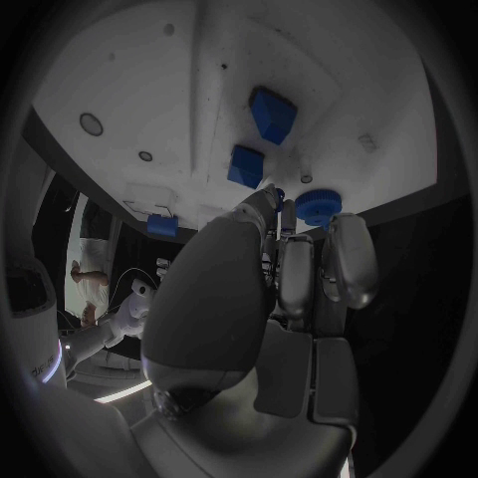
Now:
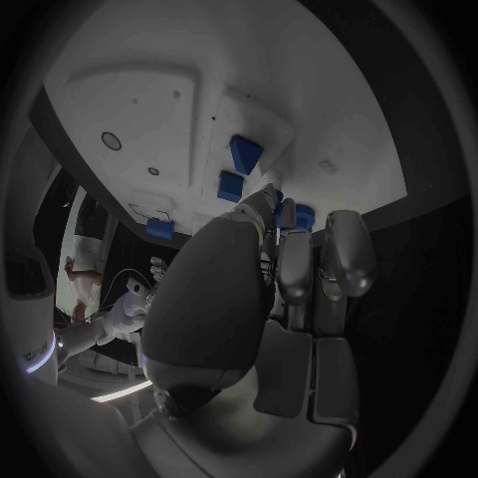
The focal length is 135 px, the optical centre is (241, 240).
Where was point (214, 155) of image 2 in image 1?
[225, 122]
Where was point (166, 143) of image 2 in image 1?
[157, 112]
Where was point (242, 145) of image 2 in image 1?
[268, 102]
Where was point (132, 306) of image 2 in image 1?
[138, 308]
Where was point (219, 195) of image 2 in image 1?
[231, 180]
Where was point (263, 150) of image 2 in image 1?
[297, 112]
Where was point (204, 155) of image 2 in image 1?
[210, 127]
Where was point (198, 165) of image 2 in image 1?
[202, 142]
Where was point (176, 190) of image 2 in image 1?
[177, 179]
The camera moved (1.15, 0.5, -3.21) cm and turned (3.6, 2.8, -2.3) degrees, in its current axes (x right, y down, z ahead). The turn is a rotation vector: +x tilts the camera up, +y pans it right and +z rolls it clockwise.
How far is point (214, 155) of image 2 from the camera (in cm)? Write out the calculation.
Match in image 1: (225, 122)
Lens distortion: too large to triangulate
Estimated depth ≈ 10.1 cm
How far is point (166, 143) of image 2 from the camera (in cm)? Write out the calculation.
Match in image 1: (157, 112)
Lens distortion: too large to triangulate
Estimated depth ≈ 8.9 cm
